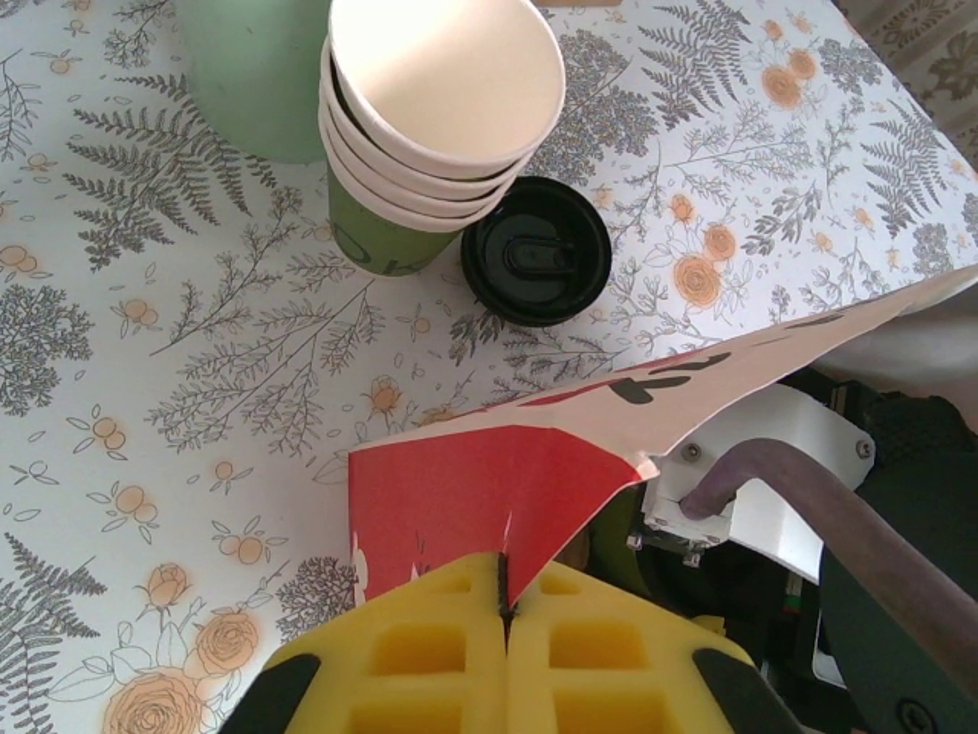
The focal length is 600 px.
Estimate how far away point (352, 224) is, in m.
0.286
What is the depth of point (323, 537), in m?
0.310
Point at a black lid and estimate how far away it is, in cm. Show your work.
Position in the image: (538, 256)
Opposite edges: (486, 306), (590, 205)
Apparent size = √((590 - 486)² + (306 - 205)²) = 145 px
Real size ≈ 9.1 cm
Distance = focal length · real size / apparent size = 600 · 9.1 / 145 = 37.7 cm
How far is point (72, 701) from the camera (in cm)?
26.2
